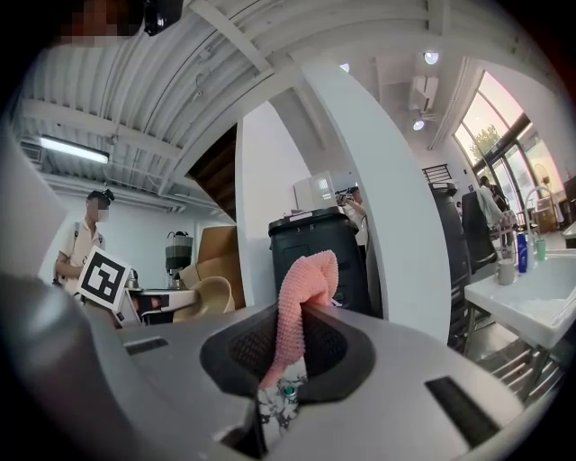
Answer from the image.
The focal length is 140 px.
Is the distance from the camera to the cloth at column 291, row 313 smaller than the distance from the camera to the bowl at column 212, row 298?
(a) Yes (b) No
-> (a)
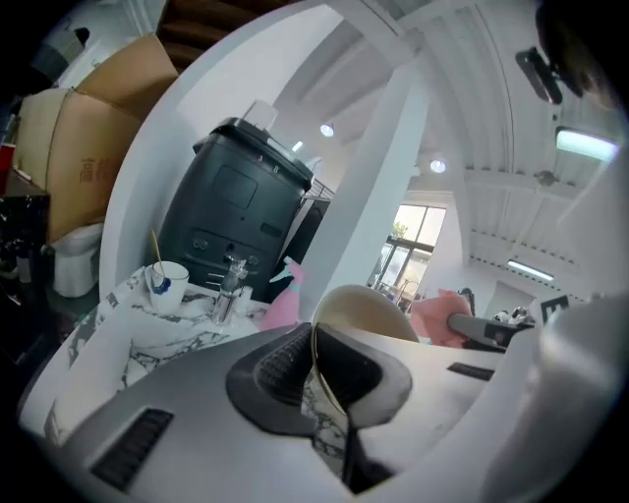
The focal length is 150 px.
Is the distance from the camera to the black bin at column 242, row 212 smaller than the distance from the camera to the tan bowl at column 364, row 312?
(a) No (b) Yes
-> (a)
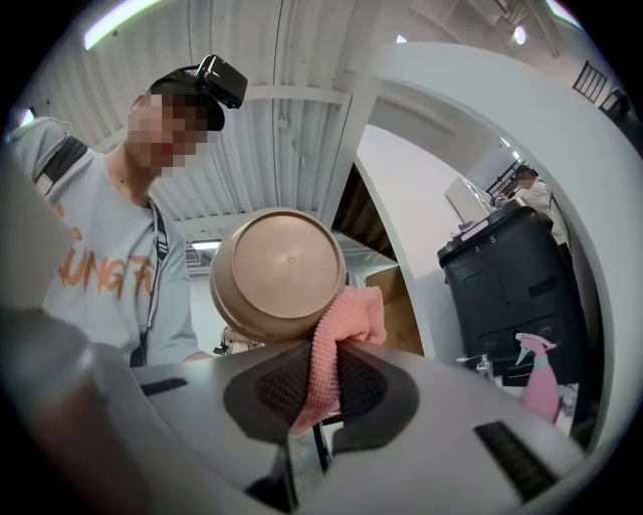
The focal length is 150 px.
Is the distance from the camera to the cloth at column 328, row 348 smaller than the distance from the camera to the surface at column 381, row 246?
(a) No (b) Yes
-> (b)
